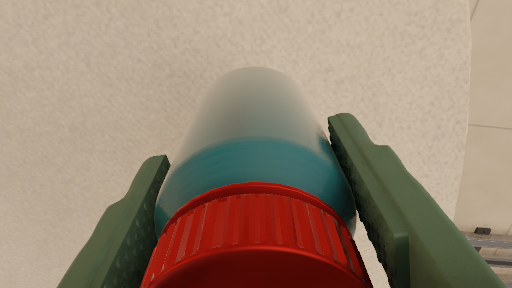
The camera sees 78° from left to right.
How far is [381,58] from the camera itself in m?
0.250

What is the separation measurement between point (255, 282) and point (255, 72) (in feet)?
0.376

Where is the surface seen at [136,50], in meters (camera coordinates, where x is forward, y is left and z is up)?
(0.245, 0.092, 0.072)

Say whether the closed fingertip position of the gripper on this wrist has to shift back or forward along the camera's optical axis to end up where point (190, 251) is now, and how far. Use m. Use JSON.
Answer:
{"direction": "back", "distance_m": 0.079}

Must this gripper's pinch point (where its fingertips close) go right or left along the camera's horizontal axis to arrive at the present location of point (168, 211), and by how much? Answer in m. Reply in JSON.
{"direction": "left", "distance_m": 0.024}

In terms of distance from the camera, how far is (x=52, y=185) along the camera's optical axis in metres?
0.300

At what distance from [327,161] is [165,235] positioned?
0.052 metres

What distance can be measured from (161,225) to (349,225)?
6.0cm

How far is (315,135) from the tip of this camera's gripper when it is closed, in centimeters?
4.1

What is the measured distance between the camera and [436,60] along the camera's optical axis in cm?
25.1

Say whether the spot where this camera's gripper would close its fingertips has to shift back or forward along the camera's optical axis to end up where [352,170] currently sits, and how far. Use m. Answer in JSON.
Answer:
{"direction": "back", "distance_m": 0.046}

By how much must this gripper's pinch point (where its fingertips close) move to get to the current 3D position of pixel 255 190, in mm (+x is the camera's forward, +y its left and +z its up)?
(-63, -2, -9)

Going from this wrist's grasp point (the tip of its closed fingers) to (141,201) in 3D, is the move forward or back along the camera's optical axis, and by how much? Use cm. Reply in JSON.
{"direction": "back", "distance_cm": 3.7}

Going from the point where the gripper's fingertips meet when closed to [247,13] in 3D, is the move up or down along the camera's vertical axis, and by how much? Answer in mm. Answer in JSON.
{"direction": "up", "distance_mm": 99}

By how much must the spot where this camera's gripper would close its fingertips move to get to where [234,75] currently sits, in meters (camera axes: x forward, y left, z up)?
(0.016, 0.009, 0.038)

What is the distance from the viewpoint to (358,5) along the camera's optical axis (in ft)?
0.761

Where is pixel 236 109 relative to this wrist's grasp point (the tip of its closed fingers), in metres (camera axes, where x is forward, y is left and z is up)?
(-0.029, 0.005, 0.016)

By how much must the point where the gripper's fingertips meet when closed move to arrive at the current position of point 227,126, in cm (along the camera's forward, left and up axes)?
(-4.1, 0.7, 0.9)

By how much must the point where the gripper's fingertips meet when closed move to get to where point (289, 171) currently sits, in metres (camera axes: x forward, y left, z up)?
(-0.056, -0.012, -0.005)

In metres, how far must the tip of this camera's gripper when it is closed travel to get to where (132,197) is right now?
0.056
